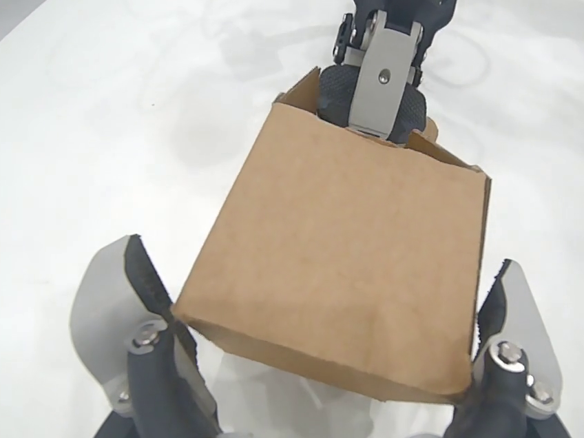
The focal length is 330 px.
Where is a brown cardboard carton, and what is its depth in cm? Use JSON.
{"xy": [353, 200], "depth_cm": 11.1}
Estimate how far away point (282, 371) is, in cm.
15.4
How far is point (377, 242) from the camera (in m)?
0.107
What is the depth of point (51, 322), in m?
0.147
